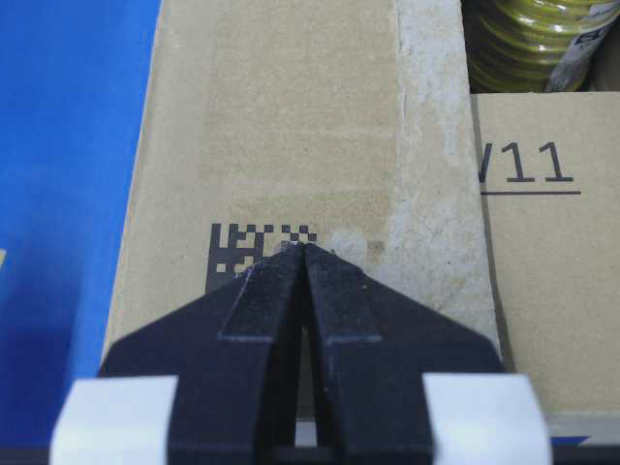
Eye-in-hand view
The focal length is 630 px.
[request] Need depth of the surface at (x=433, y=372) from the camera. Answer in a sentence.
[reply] From the viewpoint of this photo, the surface at (x=433, y=372) is 8.5 cm away.
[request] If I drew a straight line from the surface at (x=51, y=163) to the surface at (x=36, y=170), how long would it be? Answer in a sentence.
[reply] The distance separating the surface at (x=51, y=163) and the surface at (x=36, y=170) is roughly 0.9 cm.
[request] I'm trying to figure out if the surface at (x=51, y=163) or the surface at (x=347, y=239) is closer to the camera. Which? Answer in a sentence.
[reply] From the camera's viewpoint, the closer of the surface at (x=51, y=163) and the surface at (x=347, y=239) is the surface at (x=347, y=239).
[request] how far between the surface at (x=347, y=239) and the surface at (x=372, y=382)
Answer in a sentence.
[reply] The direct distance between the surface at (x=347, y=239) and the surface at (x=372, y=382) works out to 11.1 cm.
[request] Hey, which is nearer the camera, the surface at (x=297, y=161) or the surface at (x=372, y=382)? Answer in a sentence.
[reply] Of the surface at (x=372, y=382) and the surface at (x=297, y=161), the one nearer the lens is the surface at (x=372, y=382).
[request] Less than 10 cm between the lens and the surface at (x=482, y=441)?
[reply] Yes.
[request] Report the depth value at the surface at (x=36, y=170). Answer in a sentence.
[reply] From the lens, the surface at (x=36, y=170) is about 32.8 cm away.
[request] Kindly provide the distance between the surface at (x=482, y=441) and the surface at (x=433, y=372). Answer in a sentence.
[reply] A string stretched from the surface at (x=482, y=441) to the surface at (x=433, y=372) would measure 1.1 cm.
